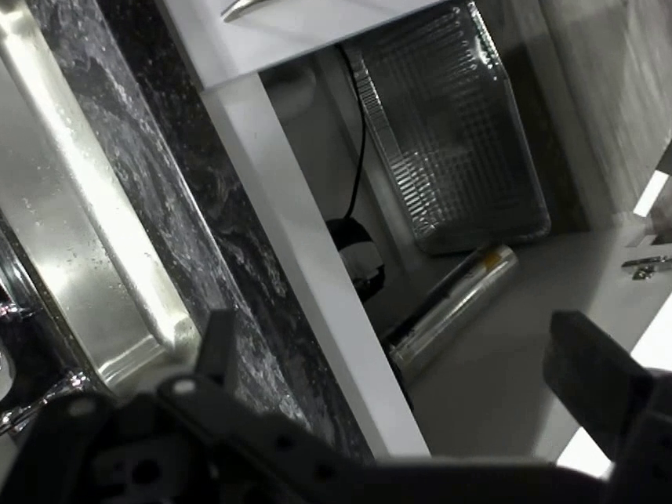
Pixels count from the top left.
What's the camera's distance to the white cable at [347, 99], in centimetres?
I can't tell, because I don't see any white cable.
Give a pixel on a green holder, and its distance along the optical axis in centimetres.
This photo doesn't show any green holder.
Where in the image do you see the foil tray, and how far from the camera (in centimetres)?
[448, 130], 116.9 cm
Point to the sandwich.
I can't see the sandwich here.
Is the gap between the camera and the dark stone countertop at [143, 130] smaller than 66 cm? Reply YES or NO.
YES
